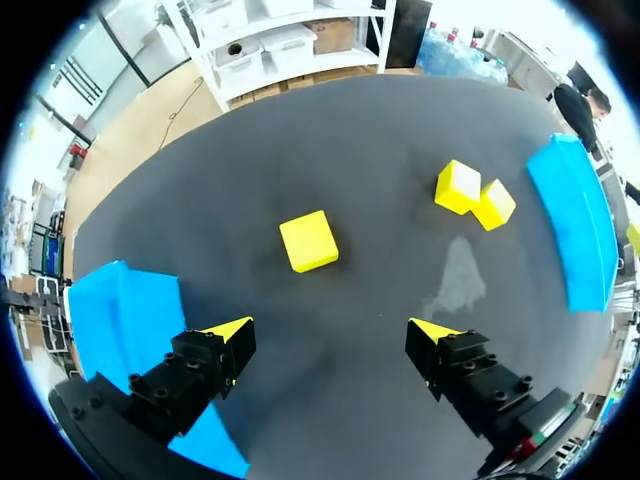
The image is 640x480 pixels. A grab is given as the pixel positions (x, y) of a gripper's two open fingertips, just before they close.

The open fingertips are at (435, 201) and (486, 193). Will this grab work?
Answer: No

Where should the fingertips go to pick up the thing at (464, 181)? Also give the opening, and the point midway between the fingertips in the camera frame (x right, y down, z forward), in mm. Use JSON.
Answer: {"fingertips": [[442, 165], [463, 222]], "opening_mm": 56, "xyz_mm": [109, -46, 159]}

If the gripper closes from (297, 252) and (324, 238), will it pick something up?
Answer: No

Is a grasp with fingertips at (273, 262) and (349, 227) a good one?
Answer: Yes

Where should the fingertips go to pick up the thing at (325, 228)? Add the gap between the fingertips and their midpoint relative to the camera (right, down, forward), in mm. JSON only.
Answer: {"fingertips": [[278, 258], [345, 233]], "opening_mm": 52, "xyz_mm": [-13, 1, 151]}

